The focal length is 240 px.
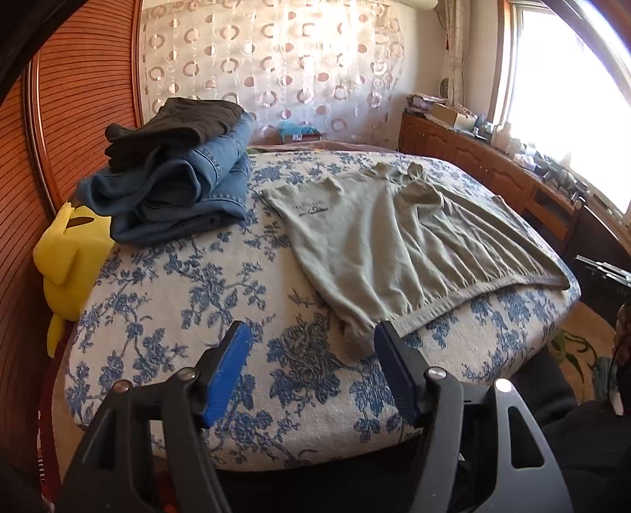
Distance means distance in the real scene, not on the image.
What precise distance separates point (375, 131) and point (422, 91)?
69.9cm

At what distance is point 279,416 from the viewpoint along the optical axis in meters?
0.122

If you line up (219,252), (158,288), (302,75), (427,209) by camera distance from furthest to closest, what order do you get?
(302,75)
(427,209)
(219,252)
(158,288)

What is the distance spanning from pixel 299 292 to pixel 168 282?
0.120 m

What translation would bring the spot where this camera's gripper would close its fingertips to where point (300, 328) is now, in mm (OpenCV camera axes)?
(-9, 13, 40)

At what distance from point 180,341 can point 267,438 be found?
0.306 ft

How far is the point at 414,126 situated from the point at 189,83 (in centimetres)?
199.7

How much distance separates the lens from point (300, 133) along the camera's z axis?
1.796m

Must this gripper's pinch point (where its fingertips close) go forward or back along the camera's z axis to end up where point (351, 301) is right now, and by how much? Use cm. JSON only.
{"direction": "forward", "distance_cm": 4.9}

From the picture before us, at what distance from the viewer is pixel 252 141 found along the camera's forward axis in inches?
73.56

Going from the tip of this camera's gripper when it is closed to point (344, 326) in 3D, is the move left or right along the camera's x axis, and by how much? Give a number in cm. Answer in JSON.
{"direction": "right", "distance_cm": 2.1}

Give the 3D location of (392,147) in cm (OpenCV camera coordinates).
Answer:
(78.1, -113.7, 213.6)

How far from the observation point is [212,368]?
7.5cm

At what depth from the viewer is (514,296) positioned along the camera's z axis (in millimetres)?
199

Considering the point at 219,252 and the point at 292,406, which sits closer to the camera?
the point at 292,406

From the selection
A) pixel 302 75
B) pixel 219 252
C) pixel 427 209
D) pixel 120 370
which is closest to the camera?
pixel 120 370

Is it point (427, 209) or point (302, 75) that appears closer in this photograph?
point (427, 209)

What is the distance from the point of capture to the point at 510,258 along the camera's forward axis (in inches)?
9.34

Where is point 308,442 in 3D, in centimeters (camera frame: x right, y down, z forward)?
(-0.3, 10.4, 11.2)

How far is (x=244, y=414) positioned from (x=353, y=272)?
139mm

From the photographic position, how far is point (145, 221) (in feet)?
0.659

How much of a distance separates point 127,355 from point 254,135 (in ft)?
6.886

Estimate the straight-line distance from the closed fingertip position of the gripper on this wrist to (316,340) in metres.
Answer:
0.039

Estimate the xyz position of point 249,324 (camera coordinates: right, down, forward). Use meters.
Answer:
(-0.047, 0.046, 0.169)

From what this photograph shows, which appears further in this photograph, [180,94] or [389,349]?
[180,94]

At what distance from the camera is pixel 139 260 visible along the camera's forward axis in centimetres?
20.8

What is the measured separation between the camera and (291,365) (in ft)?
0.487
